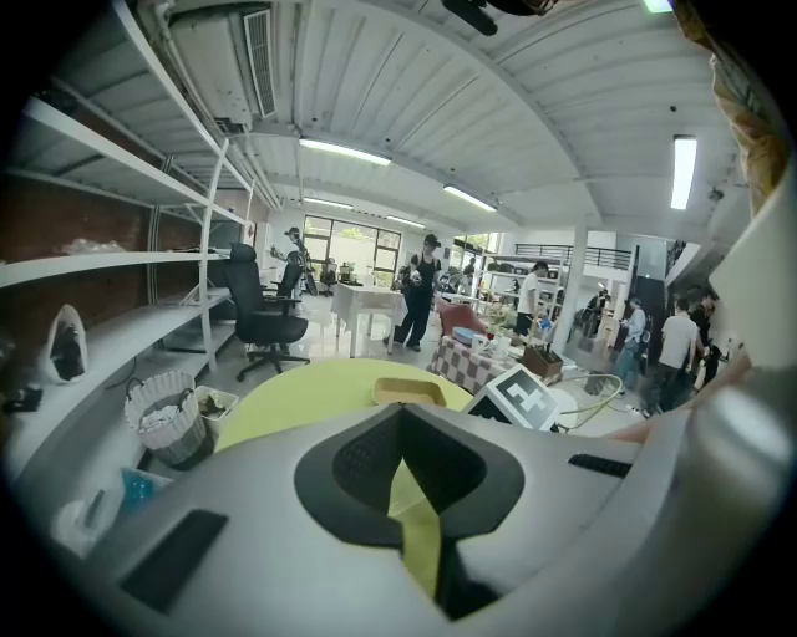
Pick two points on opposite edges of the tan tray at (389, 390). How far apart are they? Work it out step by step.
Actual size ≈ 17.4 cm
Edge pixels: (374, 390), (441, 392)
Size in pixels = √((441 - 374)² + (392 - 390)²) = 67 px
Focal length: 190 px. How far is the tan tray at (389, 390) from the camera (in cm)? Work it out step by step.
Depth = focal length · actual size / size in pixels = 190 · 17.4 / 67 = 49.3 cm
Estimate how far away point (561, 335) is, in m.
3.213
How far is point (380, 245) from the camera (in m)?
5.477
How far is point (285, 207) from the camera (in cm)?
463.3
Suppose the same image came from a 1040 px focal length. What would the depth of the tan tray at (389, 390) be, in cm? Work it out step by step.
Depth = focal length · actual size / size in pixels = 1040 · 17.4 / 67 = 270.1 cm
